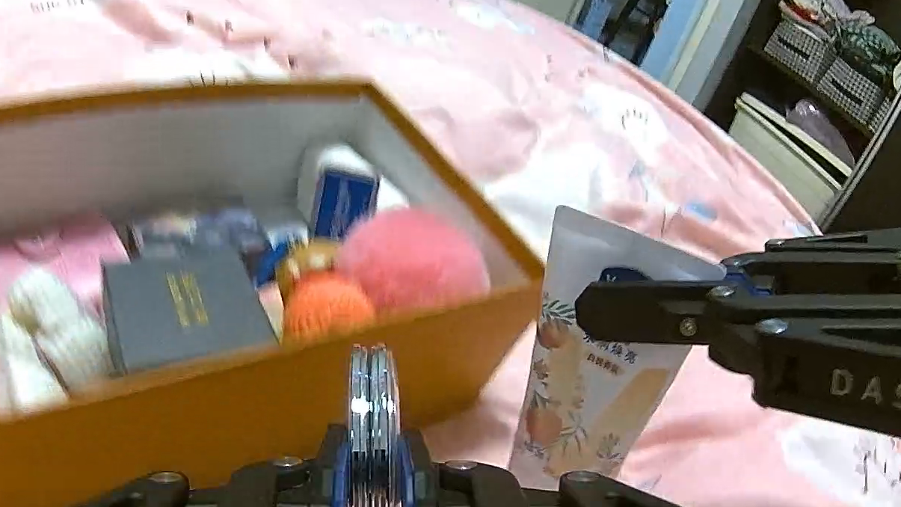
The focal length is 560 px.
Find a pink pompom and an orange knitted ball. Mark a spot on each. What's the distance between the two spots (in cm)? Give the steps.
Pink pompom: at (410, 261), depth ≈ 26.9 cm
Orange knitted ball: at (327, 304), depth ≈ 24.5 cm
Difference in the image plane ≈ 4.3 cm
Depth difference = 26.9 - 24.5 = 2.4 cm
Total distance = √(difference in the image plane² + depth difference²) = √(4.3² + 2.4²) = 4.9 cm
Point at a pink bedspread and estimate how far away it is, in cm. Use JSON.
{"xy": [543, 116], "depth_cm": 54.6}
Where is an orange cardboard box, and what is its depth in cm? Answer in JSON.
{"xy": [119, 152], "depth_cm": 33.0}
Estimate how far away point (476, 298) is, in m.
0.26
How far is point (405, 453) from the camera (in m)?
0.12
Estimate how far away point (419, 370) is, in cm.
27.8
